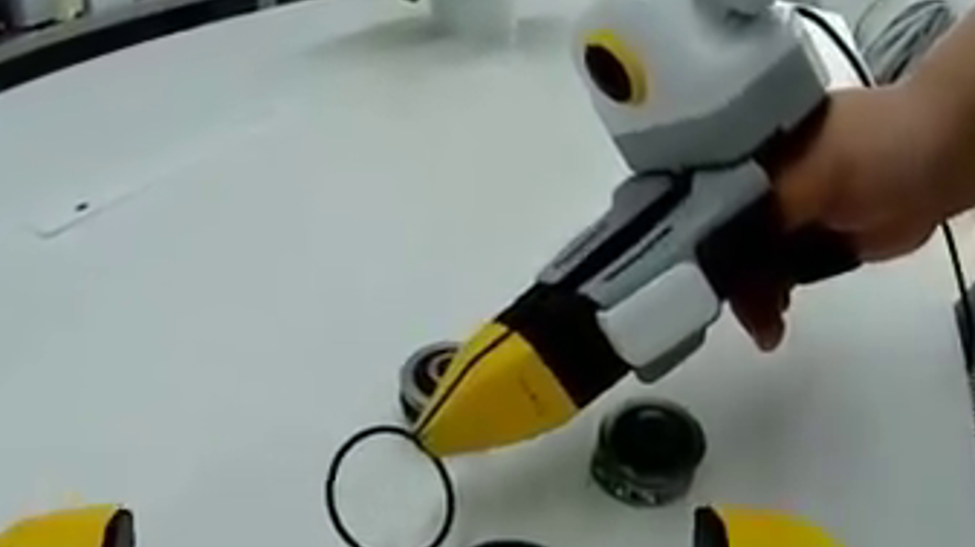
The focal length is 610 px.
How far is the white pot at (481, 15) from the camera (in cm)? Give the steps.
True size ≈ 12.9 cm
Edge pixels: (429, 0), (516, 0)
Size in pixels = 516 − 429 = 87 px
Depth = focal length × true size ÷ size in pixels = 610 × 12.9 ÷ 87 = 90.4 cm
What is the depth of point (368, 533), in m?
0.196
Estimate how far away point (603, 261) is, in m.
0.213
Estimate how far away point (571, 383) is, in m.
0.172
